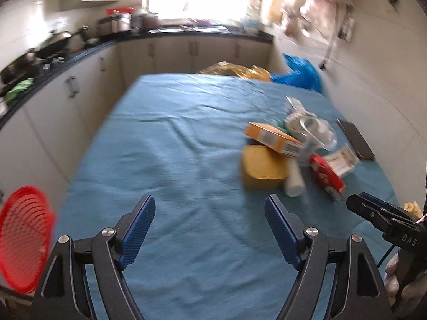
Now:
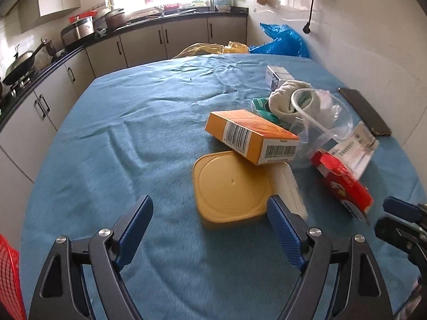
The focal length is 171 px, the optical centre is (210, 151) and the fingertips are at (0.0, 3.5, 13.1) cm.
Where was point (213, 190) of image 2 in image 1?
[255, 163]
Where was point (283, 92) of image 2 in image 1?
[297, 118]
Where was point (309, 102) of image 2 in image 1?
[312, 126]
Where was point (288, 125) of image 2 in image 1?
[297, 137]
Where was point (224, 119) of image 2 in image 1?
[259, 127]
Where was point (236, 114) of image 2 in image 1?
[267, 127]
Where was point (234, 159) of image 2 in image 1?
[265, 150]
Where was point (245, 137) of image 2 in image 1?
[275, 138]
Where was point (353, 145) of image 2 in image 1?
[339, 159]
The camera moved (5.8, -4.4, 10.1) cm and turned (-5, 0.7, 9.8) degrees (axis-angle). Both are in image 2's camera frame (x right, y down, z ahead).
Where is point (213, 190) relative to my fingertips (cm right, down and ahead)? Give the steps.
In image 1: (255, 163)
Lens distortion: small
Without the rotation = (255, 163) rotated by (5, -0.7, -9.8) degrees = (253, 140)
Shift in y = 140 - 190 = -50 px
Pixels from centre = 140 - 151 = -11 px
Depth = (focal length · move down - pixels from centre · move ahead) / shift = (171 · (-4.4) - (-11) · 10.1) / (-50) = (-752.4 - (-111.1)) / (-50) = -641.3 / (-50) = 12.8 cm
Right of the camera = (x - centre x) · depth / focal length = (213 - 210) · 12.8 / 171 = 0.2 cm
Down from the camera = (y - centre y) · depth / focal length = (190 - 151) · 12.8 / 171 = 2.9 cm
From the fingertips = (right, down, depth) - fingertips = (0.2, 2.9, 12.8) - (0.0, 3.5, 13.1) = (0.2, -0.6, -0.3) cm
Is that point where the fingertips would close? yes
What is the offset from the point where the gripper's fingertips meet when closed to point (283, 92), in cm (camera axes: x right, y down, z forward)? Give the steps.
In image 1: (297, 118)
Lens distortion: too large to triangulate
Depth by eye ≈ 18.1 cm
Right of the camera ≈ 8.7 cm
Down from the camera ≈ -7.0 cm
From the fingertips = (right, down, depth) - fingertips = (8.7, -7.0, 18.1) - (0.0, 3.5, 13.1) = (8.7, -10.5, 5.0) cm
Is that point where the fingertips would close? no
